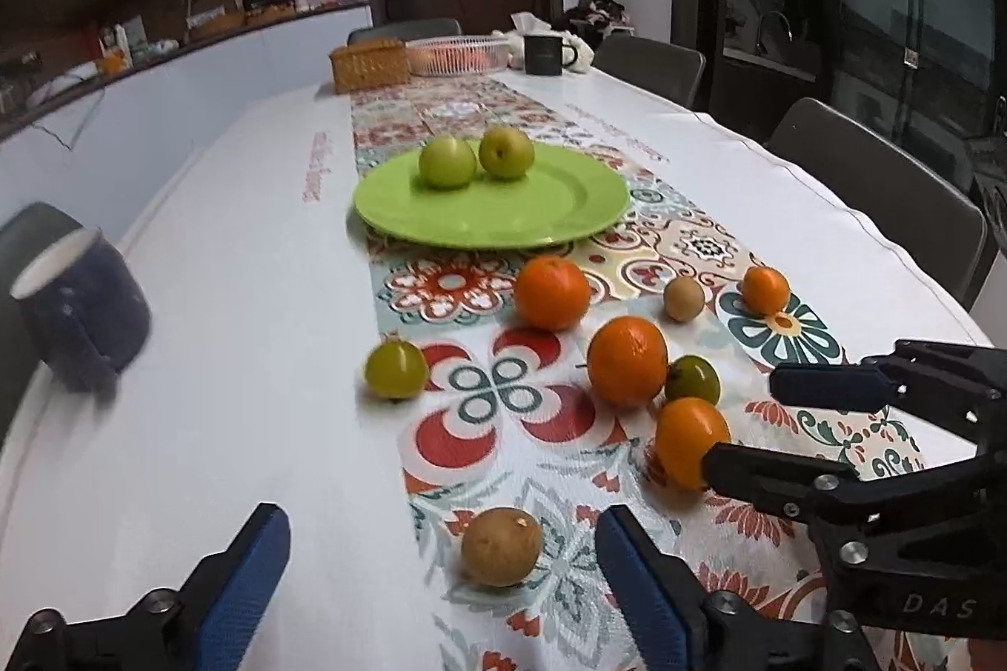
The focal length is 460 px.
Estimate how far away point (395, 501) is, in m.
0.178
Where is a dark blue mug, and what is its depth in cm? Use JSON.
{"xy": [82, 304], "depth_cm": 20.6}
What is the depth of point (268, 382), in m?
0.230
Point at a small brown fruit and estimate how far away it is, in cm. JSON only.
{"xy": [502, 541], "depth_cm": 13.9}
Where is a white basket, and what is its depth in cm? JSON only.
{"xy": [448, 53], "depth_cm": 77.9}
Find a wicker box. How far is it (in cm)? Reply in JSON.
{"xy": [374, 64], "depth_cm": 73.6}
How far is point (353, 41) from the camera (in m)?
1.073
